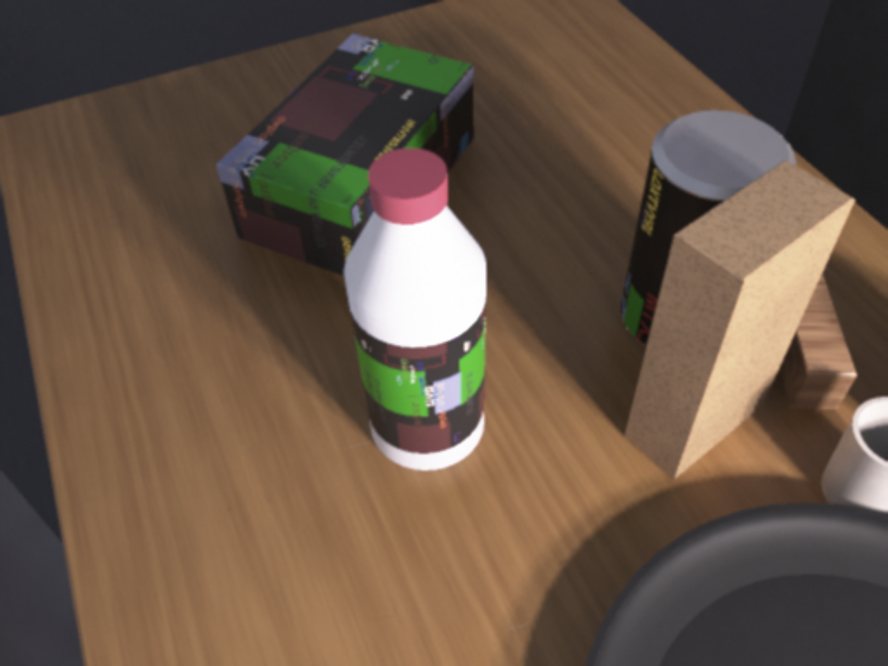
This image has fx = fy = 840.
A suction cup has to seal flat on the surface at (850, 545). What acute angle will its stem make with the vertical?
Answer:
23°
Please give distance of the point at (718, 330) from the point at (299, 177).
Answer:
26.0 cm
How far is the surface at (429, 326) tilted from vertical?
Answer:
1°
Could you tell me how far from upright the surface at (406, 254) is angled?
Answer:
27°
